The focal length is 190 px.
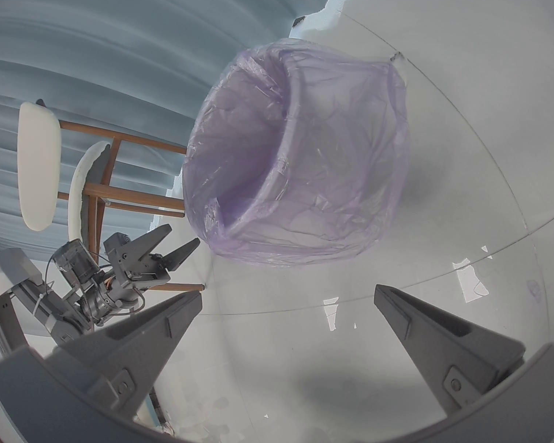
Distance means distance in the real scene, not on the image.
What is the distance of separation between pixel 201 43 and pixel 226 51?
8.8cm

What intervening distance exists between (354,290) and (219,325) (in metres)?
0.53

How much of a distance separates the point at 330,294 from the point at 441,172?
0.28 meters

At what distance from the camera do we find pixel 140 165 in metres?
0.84

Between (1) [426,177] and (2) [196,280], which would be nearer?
(1) [426,177]

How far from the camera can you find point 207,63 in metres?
0.48

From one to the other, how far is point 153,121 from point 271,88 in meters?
0.68

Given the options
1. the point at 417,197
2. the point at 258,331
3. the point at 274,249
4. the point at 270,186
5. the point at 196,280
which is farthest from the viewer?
the point at 196,280

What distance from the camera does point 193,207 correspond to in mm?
226

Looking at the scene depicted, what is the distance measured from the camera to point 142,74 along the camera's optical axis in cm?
44.4

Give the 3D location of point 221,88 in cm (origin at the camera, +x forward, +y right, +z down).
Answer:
(23.1, -8.5, -19.2)

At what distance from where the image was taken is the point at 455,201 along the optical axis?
20.3cm

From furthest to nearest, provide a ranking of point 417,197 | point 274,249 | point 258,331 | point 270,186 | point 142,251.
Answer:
point 258,331
point 417,197
point 142,251
point 274,249
point 270,186

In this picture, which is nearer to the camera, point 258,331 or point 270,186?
point 270,186

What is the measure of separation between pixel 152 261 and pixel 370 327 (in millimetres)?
360

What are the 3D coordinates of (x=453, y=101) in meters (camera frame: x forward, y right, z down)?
(0.192, 0.287, -0.189)

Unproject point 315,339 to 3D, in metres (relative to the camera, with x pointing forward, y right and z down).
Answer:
(0.353, 0.075, 0.244)

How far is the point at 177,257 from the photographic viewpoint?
29.3cm

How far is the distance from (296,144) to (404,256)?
249 mm

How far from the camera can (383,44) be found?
0.844 feet

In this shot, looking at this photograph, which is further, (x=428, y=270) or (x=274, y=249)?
(x=428, y=270)

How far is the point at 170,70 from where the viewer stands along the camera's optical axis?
49.1 cm

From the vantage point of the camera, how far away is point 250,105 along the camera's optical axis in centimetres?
25.3
